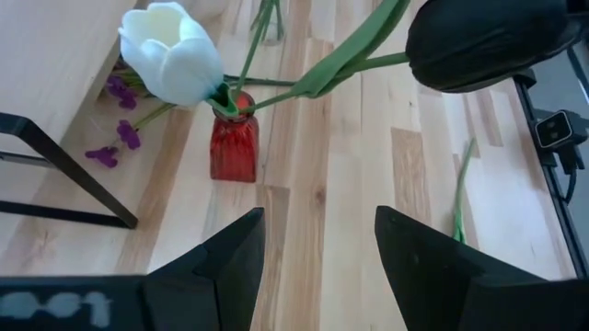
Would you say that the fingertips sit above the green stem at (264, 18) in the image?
No.
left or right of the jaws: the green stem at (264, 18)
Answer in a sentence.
In this image, the green stem at (264, 18) sits on the gripper's left.
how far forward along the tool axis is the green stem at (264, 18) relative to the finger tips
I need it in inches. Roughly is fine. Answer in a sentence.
The green stem at (264, 18) lies ahead of the gripper tips, along the gripper axis, by 16 inches.
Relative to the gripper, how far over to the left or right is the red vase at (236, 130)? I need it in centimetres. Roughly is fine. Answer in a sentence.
The lateral offset of the red vase at (236, 130) from the gripper fingertips is 7 centimetres to the left.
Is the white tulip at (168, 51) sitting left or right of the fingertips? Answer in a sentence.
The lateral correction needed for the white tulip at (168, 51) is to the left.
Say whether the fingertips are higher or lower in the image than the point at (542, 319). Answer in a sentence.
The fingertips are higher in the image.
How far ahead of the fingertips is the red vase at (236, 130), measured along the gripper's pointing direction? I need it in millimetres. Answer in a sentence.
Along the gripper's pointing direction, the red vase at (236, 130) lies ahead of the fingertips by 182 millimetres.
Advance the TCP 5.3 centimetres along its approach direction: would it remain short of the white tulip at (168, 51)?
no
